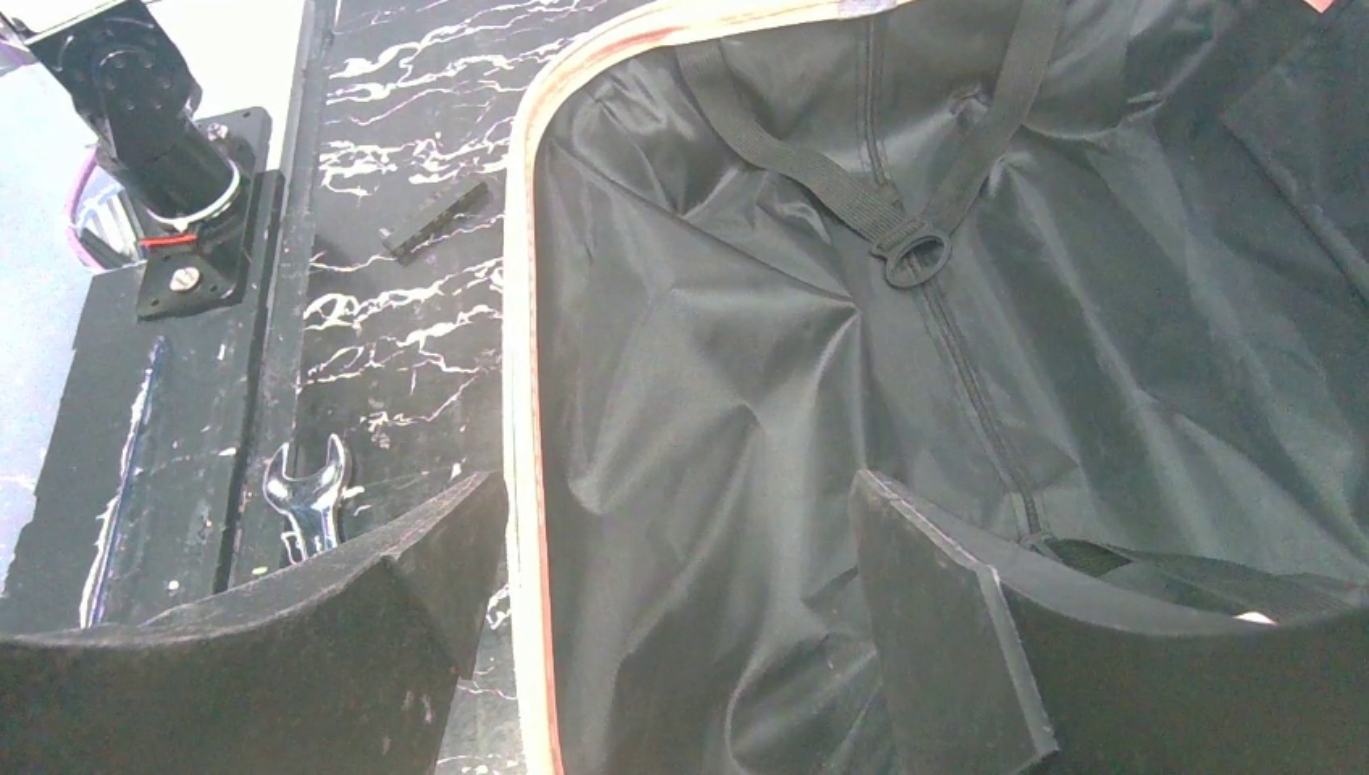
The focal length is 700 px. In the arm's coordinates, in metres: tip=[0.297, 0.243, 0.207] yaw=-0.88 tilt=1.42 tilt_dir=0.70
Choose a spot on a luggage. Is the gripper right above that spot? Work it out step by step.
Luggage: pixel (938, 242)
Where the gripper would land: (717, 637)
Gap right in the picture ≈ 0.131 m
Gap up in the picture ≈ 0.212 m
Picture right, in the arm's axes = (cos(yaw), sin(yaw)) = (cos(-0.88), sin(-0.88)) = (0.637, -0.771)
Picture up, in the arm's axes = (-sin(yaw), cos(yaw)) = (0.771, 0.637)
Move = gap right × picture right + gap up × picture up = 0.131 × (0.637, -0.771) + 0.212 × (0.771, 0.637) = (0.247, 0.034) m
Goal = tip + move = (0.297, 0.243) + (0.247, 0.034) = (0.544, 0.277) m
Length of the move = √(0.247² + 0.034²) = 0.249 m
Lined up (within 0.02 m)? 0.249 ≥ 0.02, so no
